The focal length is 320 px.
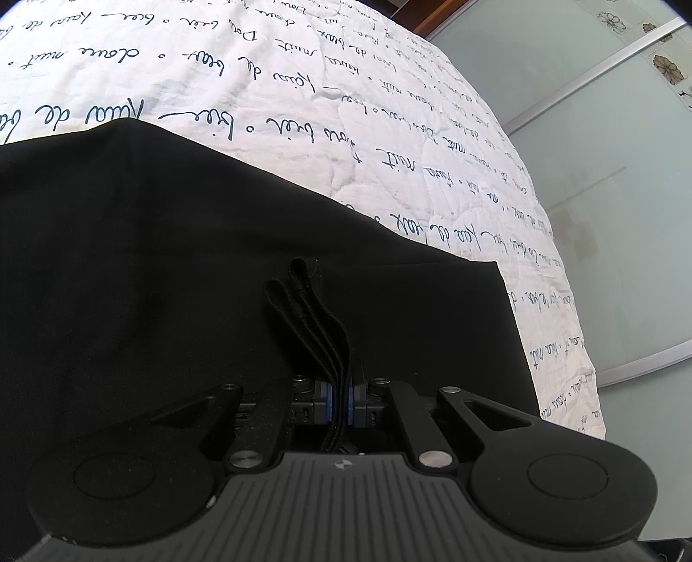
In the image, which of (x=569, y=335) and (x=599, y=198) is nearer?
(x=569, y=335)

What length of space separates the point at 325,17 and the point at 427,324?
395mm

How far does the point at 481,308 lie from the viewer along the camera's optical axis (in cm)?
23.1

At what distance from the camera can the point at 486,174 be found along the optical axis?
1.172 feet

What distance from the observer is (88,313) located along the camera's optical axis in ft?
0.302

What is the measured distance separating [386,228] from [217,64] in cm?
16.8

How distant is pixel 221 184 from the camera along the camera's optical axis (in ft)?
0.467

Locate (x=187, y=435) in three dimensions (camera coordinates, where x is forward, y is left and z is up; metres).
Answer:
(0.063, 0.036, -0.034)

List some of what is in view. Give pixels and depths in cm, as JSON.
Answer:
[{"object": "pale sliding door", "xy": [606, 173], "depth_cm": 54.3}]

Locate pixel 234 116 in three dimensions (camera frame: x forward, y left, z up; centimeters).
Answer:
(16.5, 6.5, 10.4)

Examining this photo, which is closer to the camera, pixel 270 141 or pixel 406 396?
pixel 406 396

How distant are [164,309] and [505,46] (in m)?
1.250

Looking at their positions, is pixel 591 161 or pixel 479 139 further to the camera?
pixel 591 161

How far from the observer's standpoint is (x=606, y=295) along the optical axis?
1.801 feet

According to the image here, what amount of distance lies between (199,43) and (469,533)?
28.7 cm

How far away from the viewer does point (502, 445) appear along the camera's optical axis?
6.1 cm

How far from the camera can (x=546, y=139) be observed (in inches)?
26.77

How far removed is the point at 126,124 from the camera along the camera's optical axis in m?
0.112
